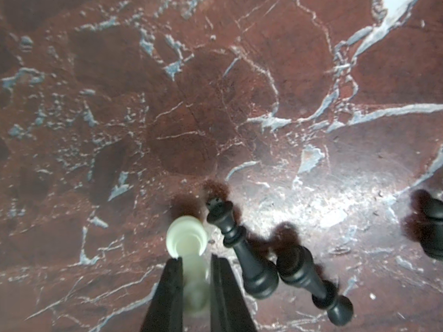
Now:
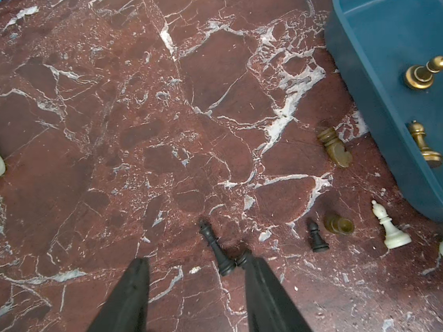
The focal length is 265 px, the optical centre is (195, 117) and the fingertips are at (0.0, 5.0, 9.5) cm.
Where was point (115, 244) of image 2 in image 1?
[38, 228]
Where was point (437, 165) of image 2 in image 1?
out of view
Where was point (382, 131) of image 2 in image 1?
out of view
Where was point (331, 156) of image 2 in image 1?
out of view
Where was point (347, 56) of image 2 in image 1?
out of view
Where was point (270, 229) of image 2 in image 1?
[345, 208]
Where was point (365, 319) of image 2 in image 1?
out of view
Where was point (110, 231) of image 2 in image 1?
[22, 206]
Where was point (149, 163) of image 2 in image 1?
[88, 68]
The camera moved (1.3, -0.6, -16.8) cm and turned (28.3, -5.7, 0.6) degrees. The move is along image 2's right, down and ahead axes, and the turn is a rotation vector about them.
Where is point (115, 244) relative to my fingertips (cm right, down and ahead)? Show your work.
In image 1: (38, 228)
Lens distortion: small
Without the rotation = (38, 228) rotated by (-28.3, 5.7, -0.6) degrees = (15, 429)
Parallax in y = 429 - 244 = 185 px
Pixels from centre = 429 - 117 = 312 px
Depth = (focal length * move down - pixels from centre * move ahead) / parallax = (265 * (-0.6) - 312 * (-16.8)) / 185 = (-159 - (-5241.6)) / 185 = 5082.6 / 185 = 27.5 cm
Right of the camera: about -8.3 cm
Down from the camera: about 12.3 cm
From the fingertips = (right, down, depth) - fingertips = (-8.3, 12.3, 27.5) - (0.0, 5.0, 9.5) = (-8.3, 7.3, 18.0) cm
If I closed now, would that point be between the fingertips? no
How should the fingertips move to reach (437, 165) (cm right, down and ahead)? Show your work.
In image 1: out of view, so can't triangulate
Depth by eye: about 24.0 cm
Right of the camera: about 22.0 cm
Down from the camera: about 4.1 cm
From the fingertips = (right, down, depth) - fingertips = (22.0, 4.1, 24.0) - (0.0, 5.0, 9.5) = (22.0, -0.9, 14.5) cm
If I closed now, would that point be between the fingertips? no
